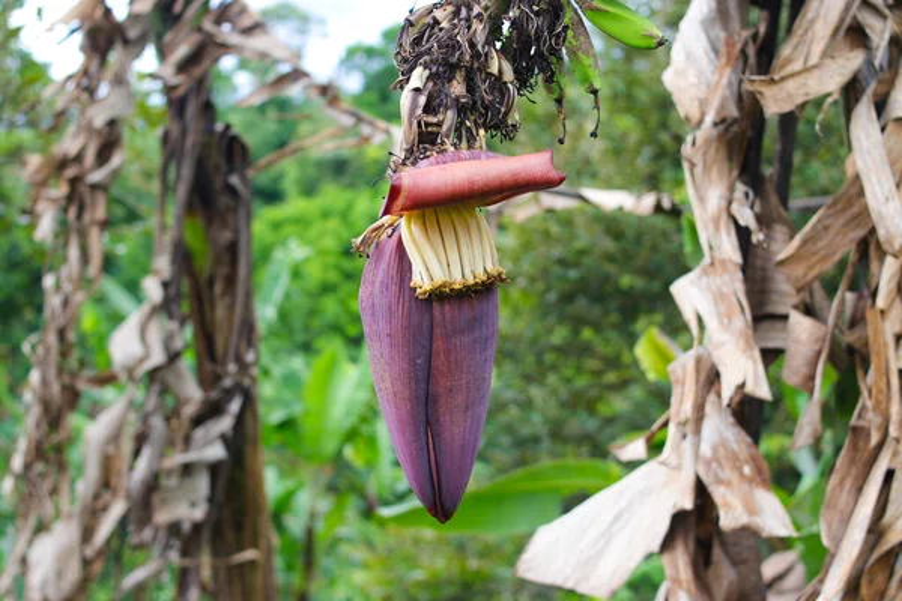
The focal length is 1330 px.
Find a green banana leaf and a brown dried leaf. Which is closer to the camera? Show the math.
Green banana leaf: pixel (331, 403), depth ≈ 339.6 cm
Brown dried leaf: pixel (605, 534), depth ≈ 136.6 cm
Comparison: 136.6 < 339.6
Answer: brown dried leaf
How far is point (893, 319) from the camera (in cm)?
132.9
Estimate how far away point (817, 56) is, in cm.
139.6
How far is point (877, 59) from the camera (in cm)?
139.6
